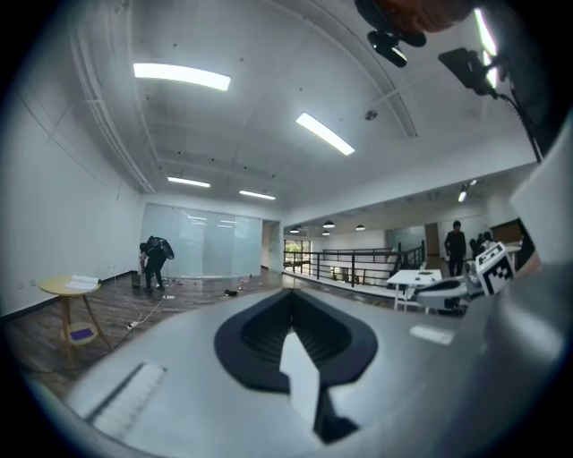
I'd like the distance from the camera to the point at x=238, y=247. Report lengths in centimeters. 428.9 cm
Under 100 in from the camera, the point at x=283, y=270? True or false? False
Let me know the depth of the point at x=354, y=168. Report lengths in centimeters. 304.1 cm
